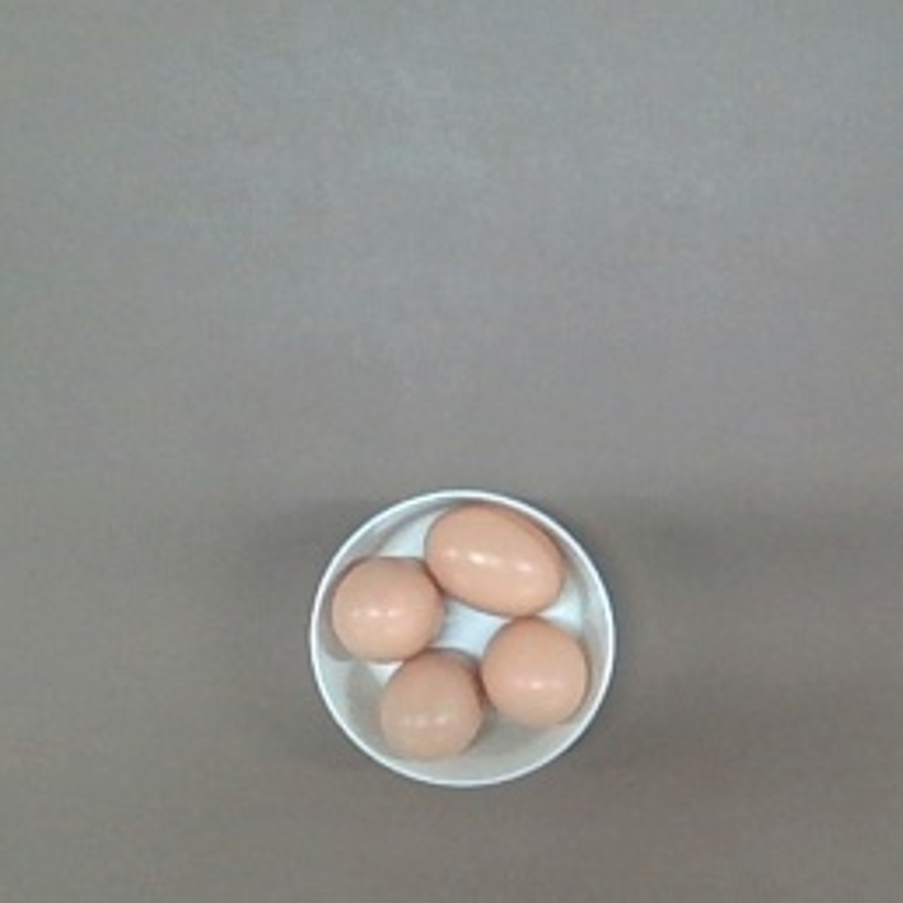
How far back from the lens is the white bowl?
Somewhere near 554 millimetres.

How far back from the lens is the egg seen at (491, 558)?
Somewhere near 529 millimetres.

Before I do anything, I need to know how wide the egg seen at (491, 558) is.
57 millimetres

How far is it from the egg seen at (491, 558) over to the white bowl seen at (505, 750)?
Just about 83 millimetres.

